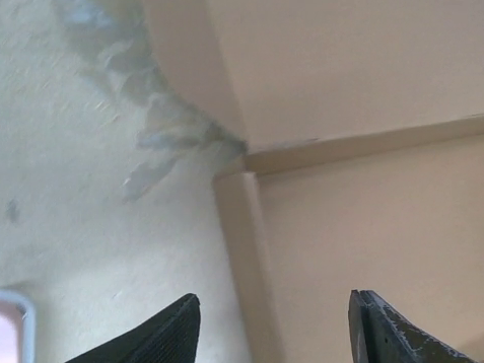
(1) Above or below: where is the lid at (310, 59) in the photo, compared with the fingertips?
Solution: In the photo, the lid at (310, 59) is above the fingertips.
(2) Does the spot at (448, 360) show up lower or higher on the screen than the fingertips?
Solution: In the photo, the spot at (448, 360) appears lower than the fingertips.
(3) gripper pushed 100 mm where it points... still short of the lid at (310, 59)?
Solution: yes
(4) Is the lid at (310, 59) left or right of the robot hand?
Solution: Right, I think.
